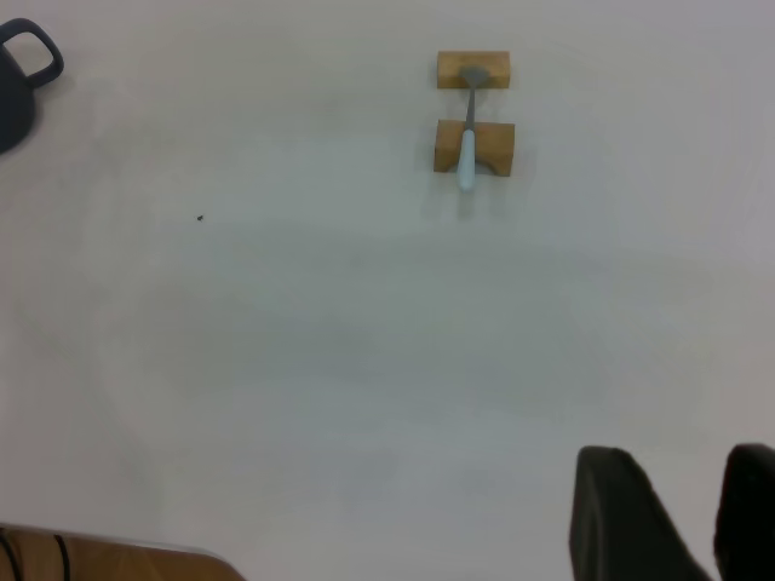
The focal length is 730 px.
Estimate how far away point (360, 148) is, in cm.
60.9
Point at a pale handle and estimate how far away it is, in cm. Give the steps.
Pixel: (466, 164)
Endpoints: (466, 131), (466, 190)
Apparent size = 190 − 131 = 59 px
Physical size ≈ 4.8 cm
Depth = focal length × physical size ÷ apparent size = 730 × 4.8 ÷ 59 = 59.4 cm
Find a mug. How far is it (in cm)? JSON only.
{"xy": [19, 121], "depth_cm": 61.7}
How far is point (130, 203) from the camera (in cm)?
58.2
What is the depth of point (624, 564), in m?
0.09
